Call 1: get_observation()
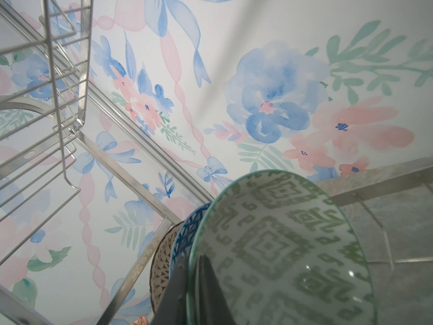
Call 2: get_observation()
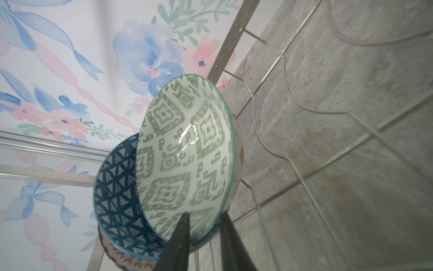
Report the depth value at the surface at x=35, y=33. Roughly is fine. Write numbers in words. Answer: Twenty-six centimetres.
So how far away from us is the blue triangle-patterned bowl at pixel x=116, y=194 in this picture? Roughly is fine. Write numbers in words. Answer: Fourteen centimetres.
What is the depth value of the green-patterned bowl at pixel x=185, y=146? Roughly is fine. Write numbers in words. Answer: Fifteen centimetres.
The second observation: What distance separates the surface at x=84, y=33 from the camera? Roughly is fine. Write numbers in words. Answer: Twenty-six centimetres.
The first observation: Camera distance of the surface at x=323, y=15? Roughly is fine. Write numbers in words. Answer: Twenty centimetres.
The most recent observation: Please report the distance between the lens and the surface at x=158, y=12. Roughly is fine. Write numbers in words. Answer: Twenty-three centimetres.
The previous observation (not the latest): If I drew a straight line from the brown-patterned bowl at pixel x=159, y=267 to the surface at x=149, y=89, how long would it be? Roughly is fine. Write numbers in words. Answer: Thirty-eight centimetres.
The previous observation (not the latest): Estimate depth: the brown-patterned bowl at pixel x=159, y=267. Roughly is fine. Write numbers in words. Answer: Sixteen centimetres.
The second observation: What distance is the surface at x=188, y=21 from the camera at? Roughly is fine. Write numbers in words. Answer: Twenty-four centimetres.
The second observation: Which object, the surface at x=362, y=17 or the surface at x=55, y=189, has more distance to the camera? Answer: The surface at x=55, y=189.
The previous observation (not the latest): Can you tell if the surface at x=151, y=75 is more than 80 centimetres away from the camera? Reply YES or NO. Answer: NO.
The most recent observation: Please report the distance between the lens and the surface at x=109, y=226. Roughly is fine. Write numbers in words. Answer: Eleven centimetres.
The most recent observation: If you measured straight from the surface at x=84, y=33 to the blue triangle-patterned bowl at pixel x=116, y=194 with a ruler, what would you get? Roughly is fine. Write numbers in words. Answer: Twenty-seven centimetres.
